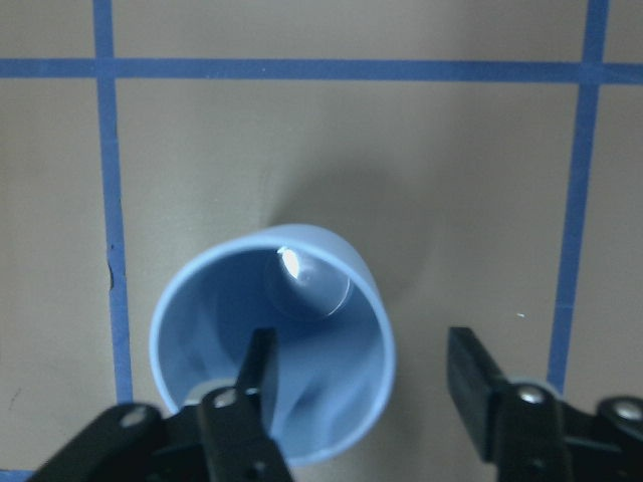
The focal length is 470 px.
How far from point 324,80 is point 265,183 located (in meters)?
0.060

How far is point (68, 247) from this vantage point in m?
0.263

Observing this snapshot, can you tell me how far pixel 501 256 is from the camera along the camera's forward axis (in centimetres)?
24.8

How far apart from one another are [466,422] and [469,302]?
4.92 inches

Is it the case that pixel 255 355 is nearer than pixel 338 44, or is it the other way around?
pixel 255 355

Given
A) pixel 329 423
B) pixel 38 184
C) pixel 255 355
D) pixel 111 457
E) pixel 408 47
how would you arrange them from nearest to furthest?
pixel 111 457, pixel 255 355, pixel 329 423, pixel 408 47, pixel 38 184

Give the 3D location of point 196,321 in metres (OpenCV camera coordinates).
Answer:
(-0.050, 0.031, 0.175)

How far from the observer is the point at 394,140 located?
0.241 meters

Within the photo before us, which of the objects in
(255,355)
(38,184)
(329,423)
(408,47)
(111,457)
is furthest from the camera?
(38,184)

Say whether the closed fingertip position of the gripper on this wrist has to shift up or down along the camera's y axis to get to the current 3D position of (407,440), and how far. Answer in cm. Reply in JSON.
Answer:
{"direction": "down", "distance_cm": 7.7}

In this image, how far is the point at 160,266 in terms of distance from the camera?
0.858ft

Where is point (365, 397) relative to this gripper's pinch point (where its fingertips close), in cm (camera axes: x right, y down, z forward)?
(0.1, 1.7, 0.7)

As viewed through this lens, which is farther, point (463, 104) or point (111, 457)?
point (463, 104)

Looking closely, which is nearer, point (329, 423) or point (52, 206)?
point (329, 423)

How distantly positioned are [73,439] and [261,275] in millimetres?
158

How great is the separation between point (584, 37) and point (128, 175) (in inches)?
9.54

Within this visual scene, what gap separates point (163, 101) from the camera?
0.805 ft

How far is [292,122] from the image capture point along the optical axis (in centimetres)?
24.3

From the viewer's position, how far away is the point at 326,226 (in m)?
0.252

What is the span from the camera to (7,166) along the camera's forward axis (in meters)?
0.257

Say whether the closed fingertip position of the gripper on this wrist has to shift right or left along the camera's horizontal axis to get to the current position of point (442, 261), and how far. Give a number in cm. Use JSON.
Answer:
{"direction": "right", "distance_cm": 4.9}

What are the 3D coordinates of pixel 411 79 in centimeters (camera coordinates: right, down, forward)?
(4.1, -8.0, 23.5)

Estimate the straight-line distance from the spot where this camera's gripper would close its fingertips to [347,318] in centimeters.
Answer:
8.3

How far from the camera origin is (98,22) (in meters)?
0.240

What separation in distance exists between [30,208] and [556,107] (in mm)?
284

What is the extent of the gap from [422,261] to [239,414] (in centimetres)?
16.6

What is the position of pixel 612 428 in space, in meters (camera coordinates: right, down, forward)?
(0.059, 0.039, 0.097)
